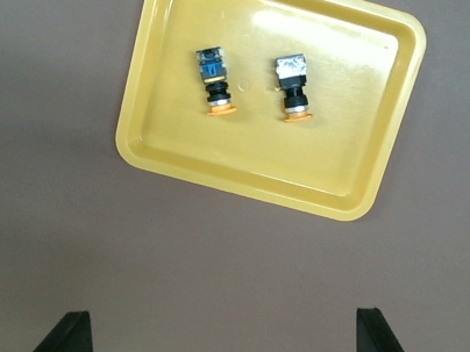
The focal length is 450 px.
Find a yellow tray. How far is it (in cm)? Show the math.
Position in the image: (319, 165)
Endpoints: (134, 51), (399, 123)
Size in pixels = sqrt((399 - 134)^2 + (123 - 51)^2) = 275 px
Physical size ≈ 32.9 cm
Depth = focal length * physical size / size in pixels = 450 * 32.9 / 275 = 53.8 cm
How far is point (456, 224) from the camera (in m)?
0.597
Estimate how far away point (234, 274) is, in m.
0.617
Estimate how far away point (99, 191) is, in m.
0.596
